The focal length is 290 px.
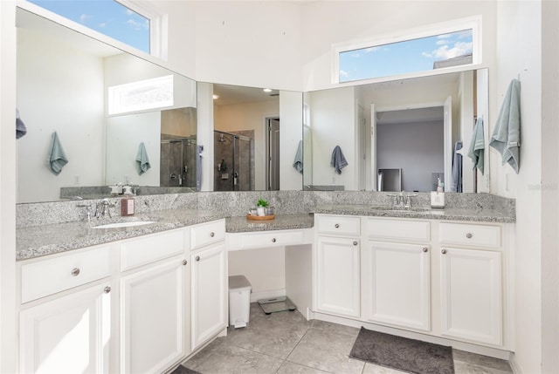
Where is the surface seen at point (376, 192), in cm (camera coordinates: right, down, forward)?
(90, 5, 272)

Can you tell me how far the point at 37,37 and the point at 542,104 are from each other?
2.60 meters

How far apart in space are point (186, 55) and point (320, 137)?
143cm

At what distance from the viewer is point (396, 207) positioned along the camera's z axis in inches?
100

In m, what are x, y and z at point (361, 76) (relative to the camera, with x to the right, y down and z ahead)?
(0.79, -1.07, 2.84)

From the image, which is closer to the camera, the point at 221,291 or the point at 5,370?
the point at 5,370

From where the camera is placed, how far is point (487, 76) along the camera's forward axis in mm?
2334

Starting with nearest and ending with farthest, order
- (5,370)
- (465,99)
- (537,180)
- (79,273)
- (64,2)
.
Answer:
(5,370) < (79,273) < (537,180) < (64,2) < (465,99)

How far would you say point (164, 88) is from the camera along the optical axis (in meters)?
2.38

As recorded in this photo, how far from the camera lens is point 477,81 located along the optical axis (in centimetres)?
239

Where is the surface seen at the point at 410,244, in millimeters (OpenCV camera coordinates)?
(943, 414, 2115)

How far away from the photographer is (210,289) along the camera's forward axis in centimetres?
202

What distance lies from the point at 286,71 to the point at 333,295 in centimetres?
214

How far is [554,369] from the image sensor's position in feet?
4.54

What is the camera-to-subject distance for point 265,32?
2848mm

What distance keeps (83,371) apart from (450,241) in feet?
7.15

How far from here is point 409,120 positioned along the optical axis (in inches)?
105

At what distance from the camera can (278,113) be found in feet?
9.50

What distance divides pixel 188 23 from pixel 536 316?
3.15 m

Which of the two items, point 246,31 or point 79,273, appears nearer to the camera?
point 79,273

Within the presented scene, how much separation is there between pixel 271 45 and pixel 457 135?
73.8 inches

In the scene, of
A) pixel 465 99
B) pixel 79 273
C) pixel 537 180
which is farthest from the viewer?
pixel 465 99

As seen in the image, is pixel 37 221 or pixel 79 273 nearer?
pixel 79 273
